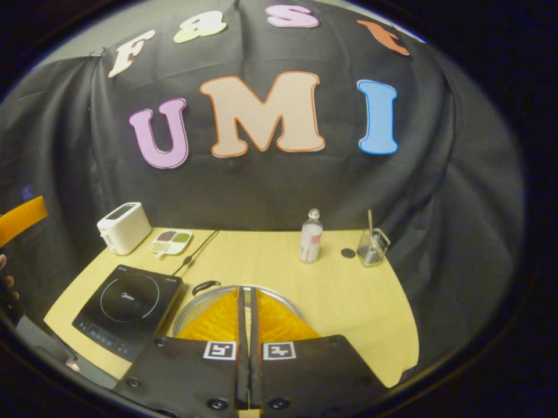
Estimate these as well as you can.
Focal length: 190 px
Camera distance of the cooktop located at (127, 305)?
27.7 centimetres
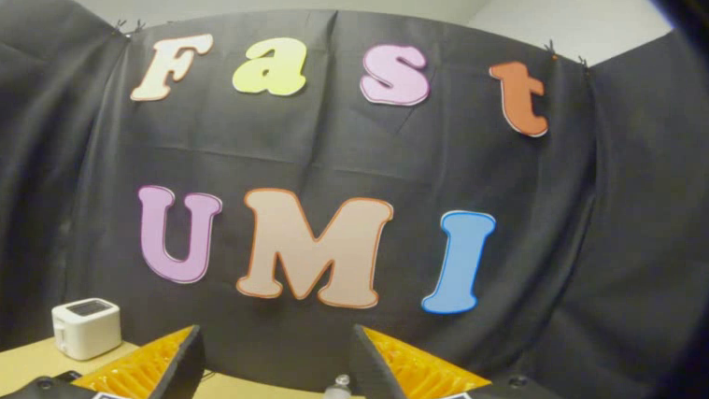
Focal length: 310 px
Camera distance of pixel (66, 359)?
39.0 centimetres
